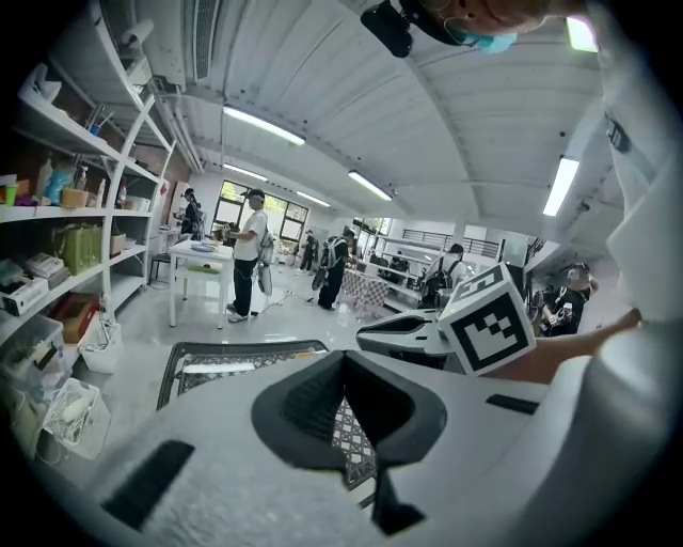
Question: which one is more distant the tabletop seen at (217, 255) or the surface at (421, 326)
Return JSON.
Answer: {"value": "tabletop seen at (217, 255)"}

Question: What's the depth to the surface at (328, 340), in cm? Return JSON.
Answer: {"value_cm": 198.4}

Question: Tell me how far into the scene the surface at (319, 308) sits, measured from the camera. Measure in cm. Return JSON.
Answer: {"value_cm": 293.1}

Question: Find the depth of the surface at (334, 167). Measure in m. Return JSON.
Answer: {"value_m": 3.174}

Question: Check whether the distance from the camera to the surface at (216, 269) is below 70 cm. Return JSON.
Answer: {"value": false}

